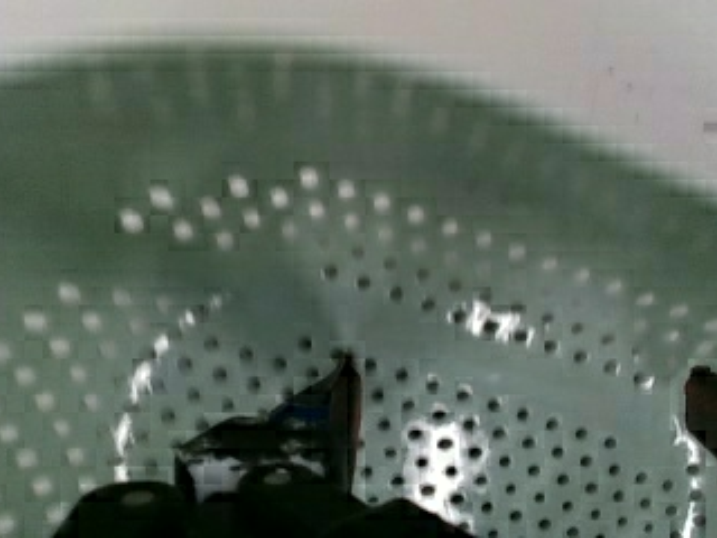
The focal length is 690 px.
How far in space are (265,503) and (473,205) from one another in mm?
108

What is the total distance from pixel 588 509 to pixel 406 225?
0.308ft

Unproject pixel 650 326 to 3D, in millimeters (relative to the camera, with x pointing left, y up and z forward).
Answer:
(-80, -16, 187)

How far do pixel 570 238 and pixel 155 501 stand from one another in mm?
129

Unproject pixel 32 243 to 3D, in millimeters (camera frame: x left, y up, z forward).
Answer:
(84, 7, 182)

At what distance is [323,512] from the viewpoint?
0.095 meters

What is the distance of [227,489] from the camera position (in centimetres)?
10.7

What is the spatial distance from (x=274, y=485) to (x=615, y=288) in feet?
0.398

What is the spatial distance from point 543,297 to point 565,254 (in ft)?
0.043

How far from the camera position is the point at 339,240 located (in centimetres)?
18.5

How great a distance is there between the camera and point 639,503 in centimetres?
19.0

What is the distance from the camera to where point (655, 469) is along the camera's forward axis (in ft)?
0.621

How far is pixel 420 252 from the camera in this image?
0.609 ft

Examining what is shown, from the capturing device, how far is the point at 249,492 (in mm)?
102

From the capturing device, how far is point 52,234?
0.597 feet

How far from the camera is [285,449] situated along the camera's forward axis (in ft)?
0.375

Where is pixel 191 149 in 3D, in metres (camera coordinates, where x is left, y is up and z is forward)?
(0.043, 0.031, 0.180)
